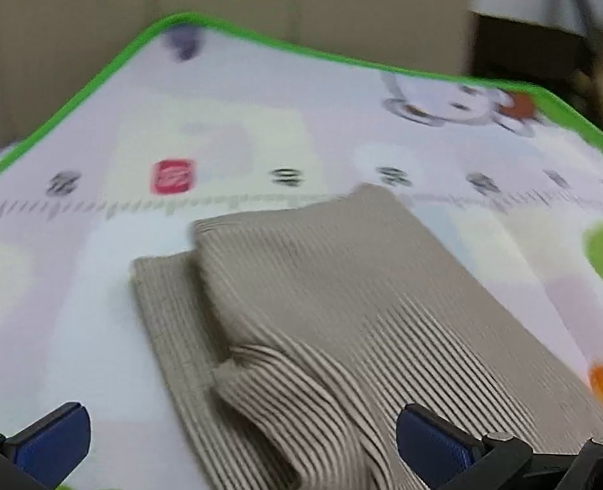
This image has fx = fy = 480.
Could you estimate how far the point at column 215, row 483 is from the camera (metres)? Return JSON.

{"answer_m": 0.193}

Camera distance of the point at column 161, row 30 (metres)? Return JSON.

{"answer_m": 0.494}

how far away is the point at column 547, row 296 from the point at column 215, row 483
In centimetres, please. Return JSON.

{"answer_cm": 27.7}

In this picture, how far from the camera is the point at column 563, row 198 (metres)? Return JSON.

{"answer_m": 0.436}

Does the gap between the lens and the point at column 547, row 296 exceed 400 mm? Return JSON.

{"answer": false}

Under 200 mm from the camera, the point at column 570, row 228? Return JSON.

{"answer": false}

